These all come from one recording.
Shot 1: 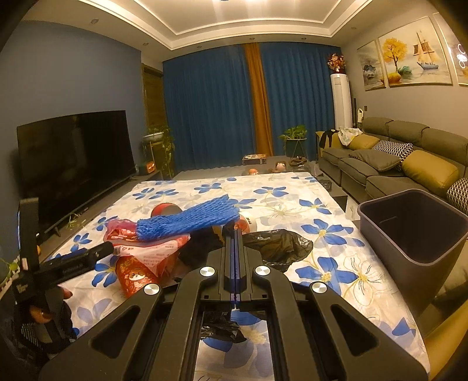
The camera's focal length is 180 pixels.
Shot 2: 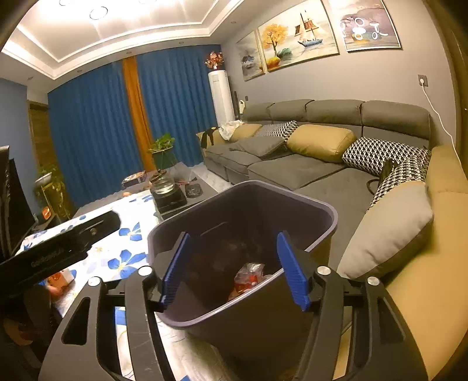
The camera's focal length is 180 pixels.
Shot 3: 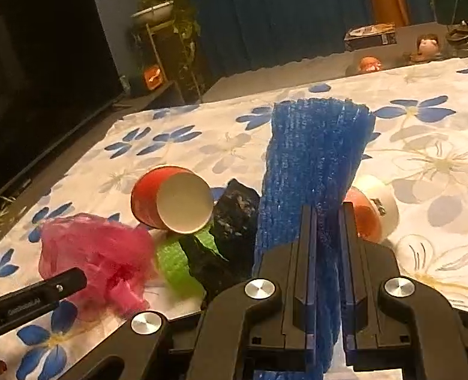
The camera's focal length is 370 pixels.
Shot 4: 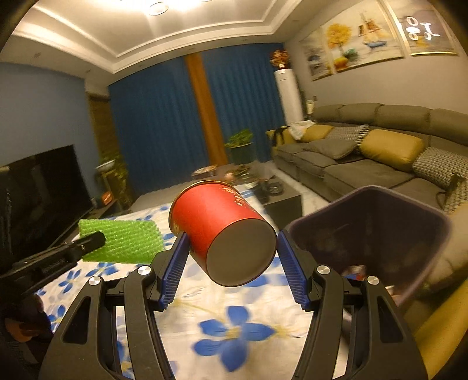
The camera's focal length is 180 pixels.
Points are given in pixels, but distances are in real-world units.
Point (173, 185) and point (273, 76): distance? Estimated: 2.92 m.
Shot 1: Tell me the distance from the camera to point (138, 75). Roughly 2.20 m from the viewpoint.
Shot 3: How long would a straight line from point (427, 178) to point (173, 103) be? About 2.14 m.
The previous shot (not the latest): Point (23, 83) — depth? Somewhere near 1.53 m.
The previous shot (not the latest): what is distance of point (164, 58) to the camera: It's 2.43 m away.
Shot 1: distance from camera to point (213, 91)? Estimated at 3.07 m.
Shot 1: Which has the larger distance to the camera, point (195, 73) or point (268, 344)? That's point (195, 73).
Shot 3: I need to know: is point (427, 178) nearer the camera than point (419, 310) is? No
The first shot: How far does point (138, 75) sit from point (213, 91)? About 1.45 m.
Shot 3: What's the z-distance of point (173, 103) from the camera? Around 2.31 m.
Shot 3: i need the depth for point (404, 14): 2.72 m from the camera.
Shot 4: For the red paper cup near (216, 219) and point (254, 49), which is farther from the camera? Point (254, 49) is the farther one.
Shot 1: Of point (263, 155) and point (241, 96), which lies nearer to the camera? It looks like point (263, 155) is nearer.
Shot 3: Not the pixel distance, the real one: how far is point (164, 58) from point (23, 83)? Close to 1.13 m.
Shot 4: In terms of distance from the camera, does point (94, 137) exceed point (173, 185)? No
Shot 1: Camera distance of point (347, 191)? The camera is 1.76 m from point (347, 191).
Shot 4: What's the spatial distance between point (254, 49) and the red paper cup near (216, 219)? It comes to 3.88 m.
